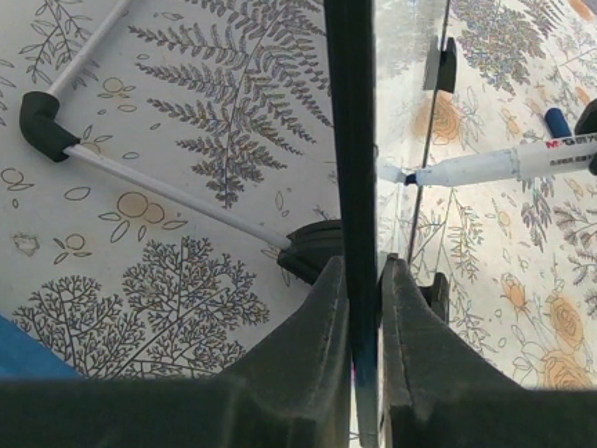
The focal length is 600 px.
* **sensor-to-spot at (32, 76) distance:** 8.7 inches.
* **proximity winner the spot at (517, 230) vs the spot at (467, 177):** The spot at (467, 177).
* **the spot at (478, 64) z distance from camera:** 16.0 inches.
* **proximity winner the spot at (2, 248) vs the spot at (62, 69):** The spot at (2, 248).
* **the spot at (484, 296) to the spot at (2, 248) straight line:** 8.1 inches.
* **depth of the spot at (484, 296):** 11.2 inches.
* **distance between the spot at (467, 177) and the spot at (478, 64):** 10.7 inches.
